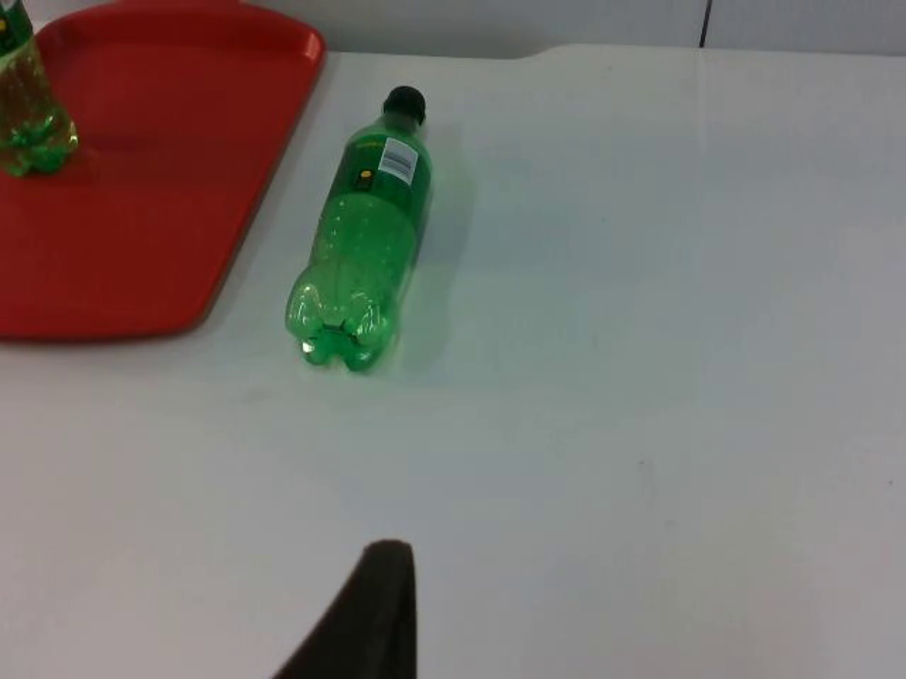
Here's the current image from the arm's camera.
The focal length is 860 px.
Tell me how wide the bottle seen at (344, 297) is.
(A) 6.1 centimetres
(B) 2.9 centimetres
A
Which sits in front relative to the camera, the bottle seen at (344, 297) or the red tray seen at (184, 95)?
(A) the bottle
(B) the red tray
A
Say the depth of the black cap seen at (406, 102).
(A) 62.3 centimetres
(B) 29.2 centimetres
A
